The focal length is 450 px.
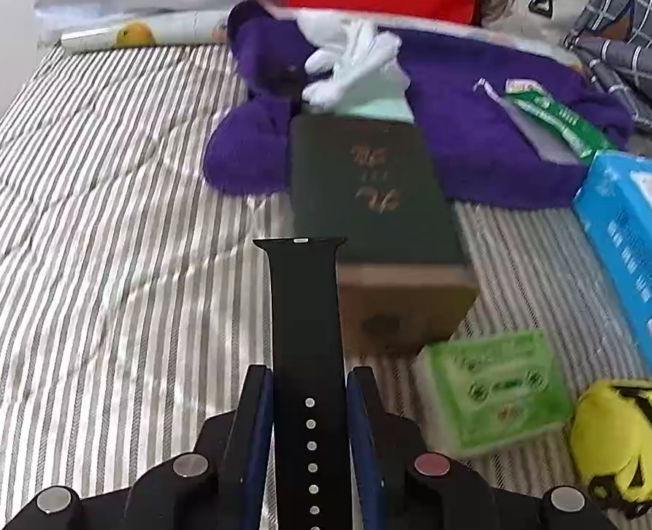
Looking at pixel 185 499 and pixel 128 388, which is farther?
pixel 128 388

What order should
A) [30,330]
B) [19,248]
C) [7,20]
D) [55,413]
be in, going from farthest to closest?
[7,20] → [19,248] → [30,330] → [55,413]

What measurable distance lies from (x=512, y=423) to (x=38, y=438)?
229 mm

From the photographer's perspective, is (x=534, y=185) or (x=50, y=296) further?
(x=534, y=185)

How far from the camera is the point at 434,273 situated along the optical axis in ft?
0.60

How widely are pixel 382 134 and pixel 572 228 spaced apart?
17.9 cm

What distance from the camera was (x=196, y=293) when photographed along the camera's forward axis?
0.24 meters

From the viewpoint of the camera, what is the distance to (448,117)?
0.36m

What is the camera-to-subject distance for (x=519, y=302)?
0.26 meters

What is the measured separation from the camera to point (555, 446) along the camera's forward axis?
206 mm

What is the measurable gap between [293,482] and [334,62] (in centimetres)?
35.3

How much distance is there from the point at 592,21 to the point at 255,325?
53.7 cm

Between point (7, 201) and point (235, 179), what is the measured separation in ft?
0.57

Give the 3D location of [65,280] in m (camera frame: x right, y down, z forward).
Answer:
(-0.153, 0.009, 0.233)

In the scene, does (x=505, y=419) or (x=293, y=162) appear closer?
(x=505, y=419)

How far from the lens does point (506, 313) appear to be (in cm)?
25.5

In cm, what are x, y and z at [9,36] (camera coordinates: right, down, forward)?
(-47.4, -34.9, 48.9)

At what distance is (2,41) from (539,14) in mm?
764

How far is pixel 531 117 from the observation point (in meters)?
0.37

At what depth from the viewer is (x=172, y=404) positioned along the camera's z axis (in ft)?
0.65

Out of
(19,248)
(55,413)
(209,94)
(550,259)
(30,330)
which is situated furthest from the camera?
(209,94)

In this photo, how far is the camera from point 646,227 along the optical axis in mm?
238

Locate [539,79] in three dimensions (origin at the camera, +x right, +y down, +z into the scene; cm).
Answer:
(23.4, -20.0, 42.0)
